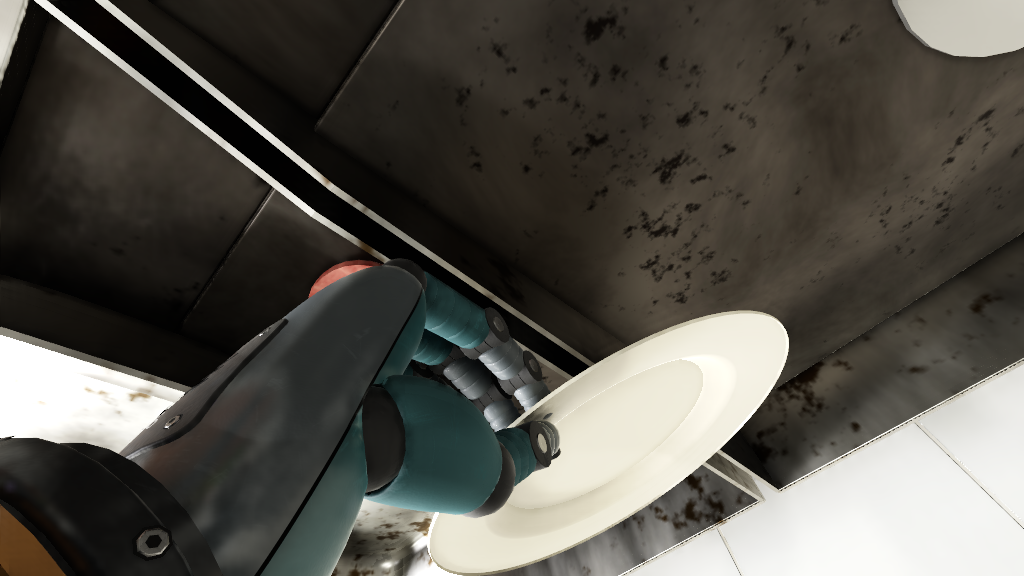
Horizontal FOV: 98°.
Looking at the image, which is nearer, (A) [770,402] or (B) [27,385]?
(B) [27,385]

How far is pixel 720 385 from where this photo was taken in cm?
27.1

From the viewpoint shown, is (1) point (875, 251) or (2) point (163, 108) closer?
(2) point (163, 108)

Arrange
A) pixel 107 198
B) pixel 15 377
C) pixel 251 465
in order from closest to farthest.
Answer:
pixel 251 465
pixel 107 198
pixel 15 377

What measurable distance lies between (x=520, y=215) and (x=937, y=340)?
1.388 ft

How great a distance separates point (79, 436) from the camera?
36.5cm

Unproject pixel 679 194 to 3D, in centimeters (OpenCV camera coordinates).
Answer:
(12.1, -6.7, 32.2)

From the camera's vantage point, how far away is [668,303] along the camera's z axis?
38.9 cm

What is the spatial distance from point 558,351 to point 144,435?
0.281 metres

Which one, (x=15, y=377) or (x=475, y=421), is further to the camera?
(x=15, y=377)

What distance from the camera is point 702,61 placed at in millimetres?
267

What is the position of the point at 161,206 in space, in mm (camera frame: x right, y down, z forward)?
(-222, -52, 282)

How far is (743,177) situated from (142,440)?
1.159 feet

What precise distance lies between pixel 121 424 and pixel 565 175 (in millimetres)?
407

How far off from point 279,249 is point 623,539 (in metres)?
0.512

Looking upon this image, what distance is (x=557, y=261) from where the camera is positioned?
1.115 ft

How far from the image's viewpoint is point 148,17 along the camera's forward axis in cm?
21.0

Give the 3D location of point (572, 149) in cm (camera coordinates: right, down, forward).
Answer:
(3.9, -8.9, 28.7)

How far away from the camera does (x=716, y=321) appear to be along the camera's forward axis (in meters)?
0.196

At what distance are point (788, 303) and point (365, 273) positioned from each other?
1.370 ft

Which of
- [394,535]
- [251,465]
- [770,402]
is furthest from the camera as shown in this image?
[394,535]

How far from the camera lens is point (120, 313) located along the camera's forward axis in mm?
297

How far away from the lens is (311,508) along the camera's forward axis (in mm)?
72
